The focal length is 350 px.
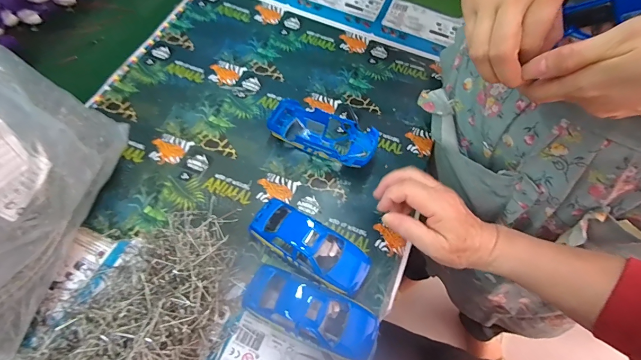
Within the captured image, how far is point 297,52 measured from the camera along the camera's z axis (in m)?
0.525

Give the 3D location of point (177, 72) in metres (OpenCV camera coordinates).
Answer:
(-0.202, -0.152, 0.494)

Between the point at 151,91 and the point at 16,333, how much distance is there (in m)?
0.311

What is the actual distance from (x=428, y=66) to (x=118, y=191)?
1.489ft

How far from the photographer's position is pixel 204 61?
50.7 cm

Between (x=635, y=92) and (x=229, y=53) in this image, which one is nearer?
(x=635, y=92)

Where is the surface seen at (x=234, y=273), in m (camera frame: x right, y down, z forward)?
(-0.091, 0.099, 0.367)

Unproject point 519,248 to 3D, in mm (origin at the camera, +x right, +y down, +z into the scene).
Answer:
(193, 66, 337)

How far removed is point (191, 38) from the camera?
1.734ft

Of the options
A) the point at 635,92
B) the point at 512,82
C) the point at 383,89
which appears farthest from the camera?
the point at 383,89

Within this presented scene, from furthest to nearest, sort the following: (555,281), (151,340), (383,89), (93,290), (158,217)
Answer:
(383,89), (158,217), (93,290), (555,281), (151,340)

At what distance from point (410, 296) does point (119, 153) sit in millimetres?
895

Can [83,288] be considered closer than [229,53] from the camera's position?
Yes

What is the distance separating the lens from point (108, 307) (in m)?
0.318

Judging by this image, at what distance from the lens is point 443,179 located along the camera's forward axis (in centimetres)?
45.6

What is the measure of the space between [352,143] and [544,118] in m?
0.201

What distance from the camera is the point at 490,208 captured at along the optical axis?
0.395 m

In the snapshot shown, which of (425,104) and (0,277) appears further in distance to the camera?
(425,104)

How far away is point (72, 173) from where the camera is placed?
321mm

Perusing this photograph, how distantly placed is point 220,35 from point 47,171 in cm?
33.2

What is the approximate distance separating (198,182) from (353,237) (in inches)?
7.62

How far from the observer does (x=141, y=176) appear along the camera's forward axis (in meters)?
0.415

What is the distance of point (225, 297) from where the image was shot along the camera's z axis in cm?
35.1
